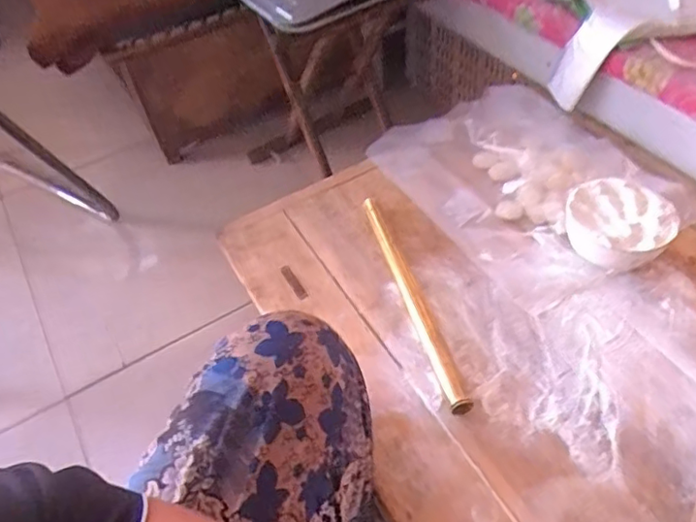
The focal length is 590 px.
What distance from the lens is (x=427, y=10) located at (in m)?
1.16

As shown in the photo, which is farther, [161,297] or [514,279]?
[161,297]

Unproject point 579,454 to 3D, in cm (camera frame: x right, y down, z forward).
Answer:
(21.9, 18.3, 55.8)

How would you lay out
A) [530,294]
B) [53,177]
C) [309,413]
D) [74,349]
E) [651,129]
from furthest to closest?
[53,177] → [74,349] → [651,129] → [530,294] → [309,413]

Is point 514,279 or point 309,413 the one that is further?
point 514,279

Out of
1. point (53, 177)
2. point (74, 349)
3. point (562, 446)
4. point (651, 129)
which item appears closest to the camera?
point (562, 446)

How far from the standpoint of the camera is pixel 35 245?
1.22 meters

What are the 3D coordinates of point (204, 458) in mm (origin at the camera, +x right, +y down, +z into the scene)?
(-95, 130, 389)

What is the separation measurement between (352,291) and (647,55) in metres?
0.48

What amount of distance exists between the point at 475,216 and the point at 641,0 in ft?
1.19

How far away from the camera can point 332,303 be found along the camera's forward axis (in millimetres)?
689

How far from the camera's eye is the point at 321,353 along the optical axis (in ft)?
1.44

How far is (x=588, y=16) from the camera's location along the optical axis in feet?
2.62

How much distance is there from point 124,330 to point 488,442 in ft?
2.50

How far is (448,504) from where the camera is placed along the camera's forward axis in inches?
21.11

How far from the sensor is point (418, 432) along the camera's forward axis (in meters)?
0.58

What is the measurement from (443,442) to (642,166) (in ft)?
1.59

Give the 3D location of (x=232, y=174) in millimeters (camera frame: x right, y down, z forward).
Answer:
(-257, -192, 1306)

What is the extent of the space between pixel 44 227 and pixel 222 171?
1.280 feet

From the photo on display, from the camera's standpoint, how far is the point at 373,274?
71.8 cm

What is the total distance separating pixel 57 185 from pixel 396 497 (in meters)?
1.12

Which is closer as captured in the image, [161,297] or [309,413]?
[309,413]

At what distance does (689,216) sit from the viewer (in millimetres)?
726
